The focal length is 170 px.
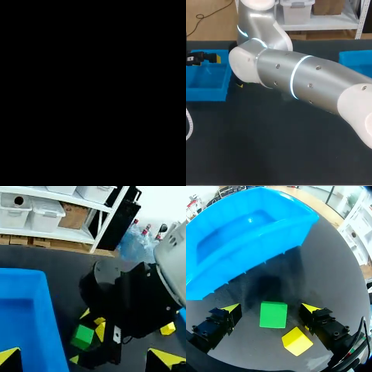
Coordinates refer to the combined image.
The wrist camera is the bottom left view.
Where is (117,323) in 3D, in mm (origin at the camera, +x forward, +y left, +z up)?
(208, -31, -55)

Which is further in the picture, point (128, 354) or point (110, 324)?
point (128, 354)

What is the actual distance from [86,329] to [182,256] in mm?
212

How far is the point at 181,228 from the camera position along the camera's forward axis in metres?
0.154

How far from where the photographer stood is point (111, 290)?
196 mm

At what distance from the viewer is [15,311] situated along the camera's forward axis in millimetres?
285

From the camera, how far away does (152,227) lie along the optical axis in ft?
8.667

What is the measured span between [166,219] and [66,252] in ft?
8.812

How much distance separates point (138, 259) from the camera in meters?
1.921

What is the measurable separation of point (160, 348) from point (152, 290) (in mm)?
271

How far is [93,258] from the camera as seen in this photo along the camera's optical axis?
0.518m

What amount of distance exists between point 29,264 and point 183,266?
13.26 inches

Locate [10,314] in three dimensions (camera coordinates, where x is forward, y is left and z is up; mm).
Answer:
(278, 145, -62)

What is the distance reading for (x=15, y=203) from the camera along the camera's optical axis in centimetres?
123.1

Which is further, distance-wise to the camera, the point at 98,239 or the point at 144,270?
the point at 98,239

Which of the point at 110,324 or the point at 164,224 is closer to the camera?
the point at 110,324

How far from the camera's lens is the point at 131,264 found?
60.3cm
